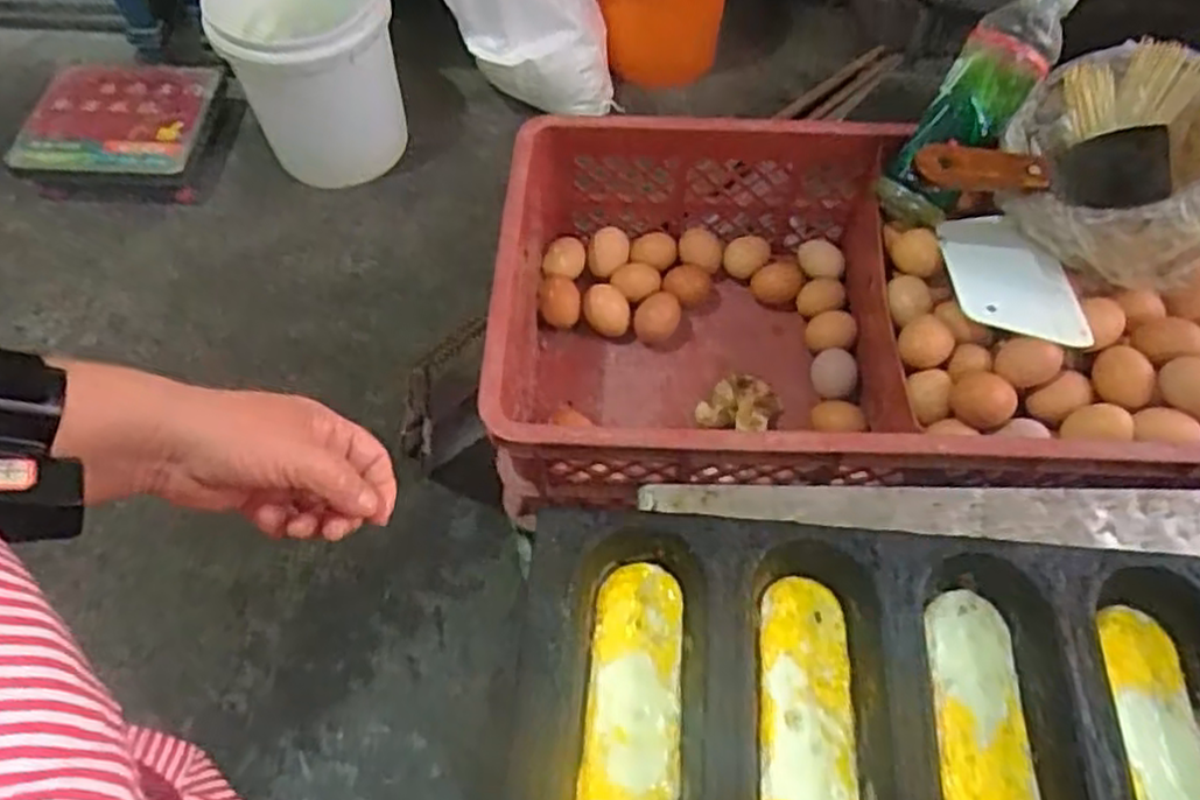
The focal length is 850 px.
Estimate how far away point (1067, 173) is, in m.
0.648
